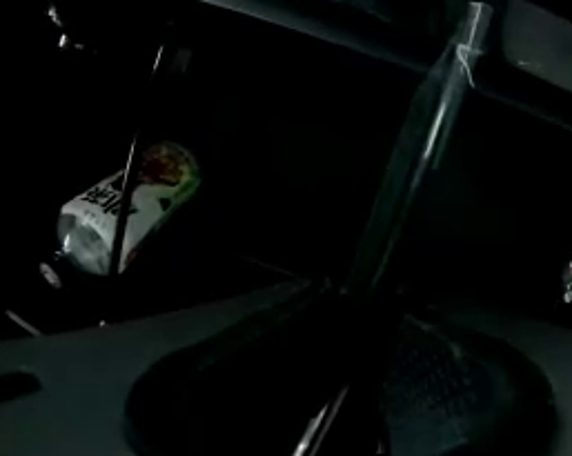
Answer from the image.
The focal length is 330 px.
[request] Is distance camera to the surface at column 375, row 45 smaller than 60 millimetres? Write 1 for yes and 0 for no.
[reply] 0
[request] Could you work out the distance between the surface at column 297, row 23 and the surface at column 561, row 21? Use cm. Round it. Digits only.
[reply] 12
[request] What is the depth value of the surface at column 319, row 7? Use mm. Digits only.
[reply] 131
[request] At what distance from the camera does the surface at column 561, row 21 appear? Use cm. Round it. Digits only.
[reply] 8
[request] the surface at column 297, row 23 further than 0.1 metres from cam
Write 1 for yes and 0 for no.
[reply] 1
